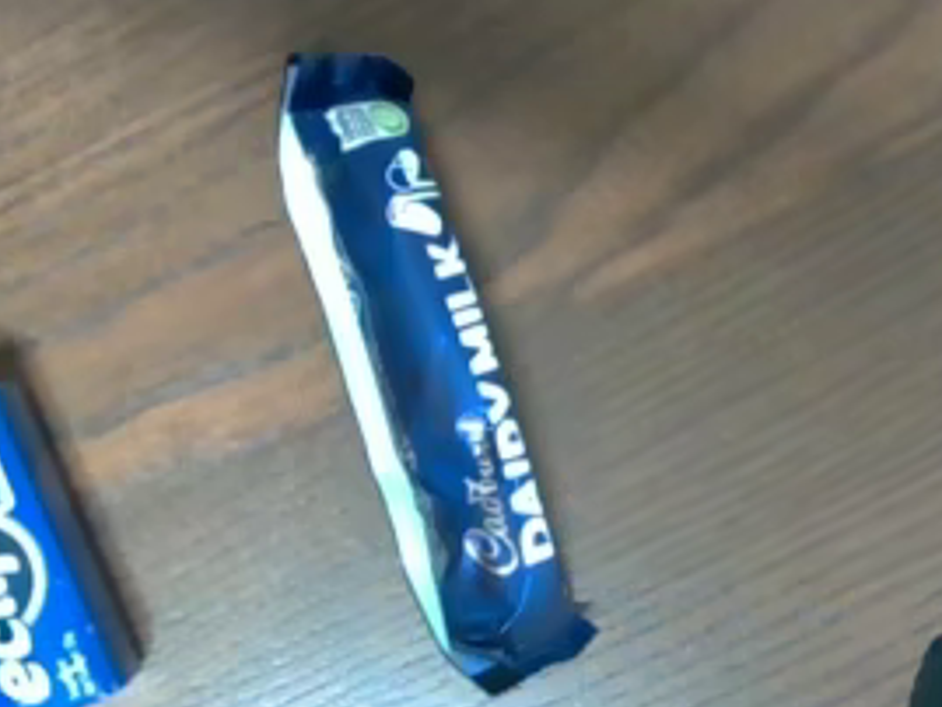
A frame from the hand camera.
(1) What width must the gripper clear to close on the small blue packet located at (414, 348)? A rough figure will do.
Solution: Approximately 4 cm.
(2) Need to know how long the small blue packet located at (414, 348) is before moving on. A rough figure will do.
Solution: Approximately 15 cm.
